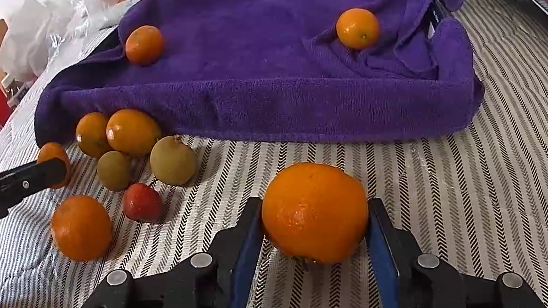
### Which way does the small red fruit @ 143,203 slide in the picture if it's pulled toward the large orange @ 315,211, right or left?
Right

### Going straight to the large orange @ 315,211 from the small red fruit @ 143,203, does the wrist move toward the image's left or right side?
Right

